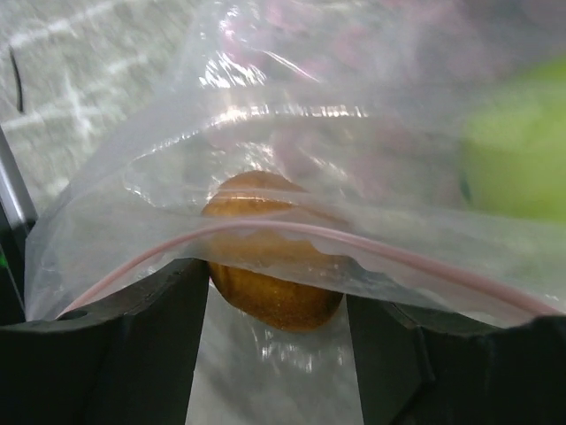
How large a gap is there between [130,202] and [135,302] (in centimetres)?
11.2

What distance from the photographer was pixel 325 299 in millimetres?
123

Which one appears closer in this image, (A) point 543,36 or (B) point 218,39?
(A) point 543,36

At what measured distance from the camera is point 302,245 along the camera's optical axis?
12.6cm

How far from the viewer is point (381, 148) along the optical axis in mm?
161

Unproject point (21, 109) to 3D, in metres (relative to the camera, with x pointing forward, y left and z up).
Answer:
(0.215, 0.168, 0.063)

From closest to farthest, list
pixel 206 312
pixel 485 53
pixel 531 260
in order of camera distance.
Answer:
pixel 206 312
pixel 531 260
pixel 485 53

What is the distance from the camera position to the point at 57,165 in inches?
7.99

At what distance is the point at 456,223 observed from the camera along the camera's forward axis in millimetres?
149

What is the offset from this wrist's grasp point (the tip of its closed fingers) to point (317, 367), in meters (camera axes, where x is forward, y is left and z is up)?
(0.007, -0.018, -0.052)

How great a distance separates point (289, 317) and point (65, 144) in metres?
0.173

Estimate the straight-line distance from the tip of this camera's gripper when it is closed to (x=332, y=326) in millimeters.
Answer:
41

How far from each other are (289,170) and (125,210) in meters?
0.091

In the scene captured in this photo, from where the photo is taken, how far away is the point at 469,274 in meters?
0.140

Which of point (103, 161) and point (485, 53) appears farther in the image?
point (103, 161)

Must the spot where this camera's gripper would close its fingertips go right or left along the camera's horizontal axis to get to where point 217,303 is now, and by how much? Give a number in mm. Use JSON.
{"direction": "left", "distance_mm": 20}

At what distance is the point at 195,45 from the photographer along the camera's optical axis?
0.643 ft

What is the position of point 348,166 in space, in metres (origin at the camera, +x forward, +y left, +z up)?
(0.163, -0.028, 0.020)

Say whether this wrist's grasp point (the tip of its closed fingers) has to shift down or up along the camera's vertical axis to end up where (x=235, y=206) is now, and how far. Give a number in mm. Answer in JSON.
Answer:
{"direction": "up", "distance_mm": 20}

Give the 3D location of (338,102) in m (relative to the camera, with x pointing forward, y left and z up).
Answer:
(0.169, -0.024, 0.053)

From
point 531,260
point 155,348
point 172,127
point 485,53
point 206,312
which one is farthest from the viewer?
point 172,127

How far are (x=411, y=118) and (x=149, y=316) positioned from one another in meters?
0.139

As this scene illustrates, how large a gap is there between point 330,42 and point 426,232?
0.107 m

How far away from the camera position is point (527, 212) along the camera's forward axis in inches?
5.73

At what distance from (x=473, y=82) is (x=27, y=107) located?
0.837 feet

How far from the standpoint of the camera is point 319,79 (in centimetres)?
17.5

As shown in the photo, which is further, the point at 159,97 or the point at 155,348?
the point at 159,97
